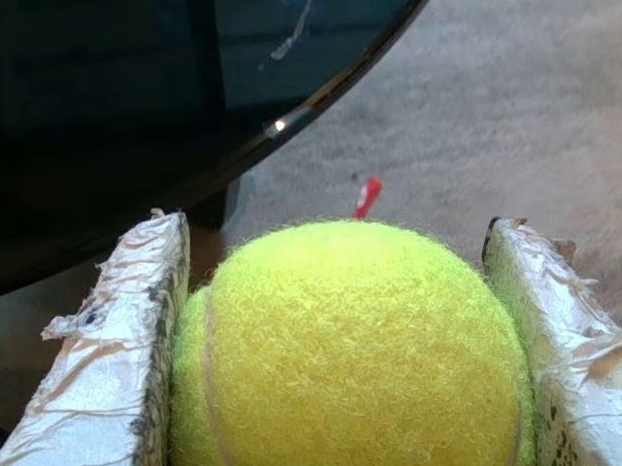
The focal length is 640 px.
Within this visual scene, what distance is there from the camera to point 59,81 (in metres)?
0.33

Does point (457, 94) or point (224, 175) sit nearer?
point (224, 175)

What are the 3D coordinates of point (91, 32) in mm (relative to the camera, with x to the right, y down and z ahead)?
(-119, -108, 349)

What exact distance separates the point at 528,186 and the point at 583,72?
0.22 meters

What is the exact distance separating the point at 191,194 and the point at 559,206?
0.63m

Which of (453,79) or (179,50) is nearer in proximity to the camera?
(179,50)

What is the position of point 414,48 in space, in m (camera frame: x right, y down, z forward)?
(0.144, -0.259, 0.931)

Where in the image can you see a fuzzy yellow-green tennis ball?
[346,404]

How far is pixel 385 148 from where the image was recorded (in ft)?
2.79

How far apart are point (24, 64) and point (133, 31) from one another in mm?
60

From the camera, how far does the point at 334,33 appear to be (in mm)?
355

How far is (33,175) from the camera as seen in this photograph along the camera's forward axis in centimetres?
30.7

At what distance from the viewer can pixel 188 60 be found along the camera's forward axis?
13.50 inches

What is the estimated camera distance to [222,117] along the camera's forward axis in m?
0.33

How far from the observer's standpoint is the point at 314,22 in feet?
1.17

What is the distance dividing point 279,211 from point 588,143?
0.42 metres

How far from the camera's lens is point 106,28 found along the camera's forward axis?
1.151 feet
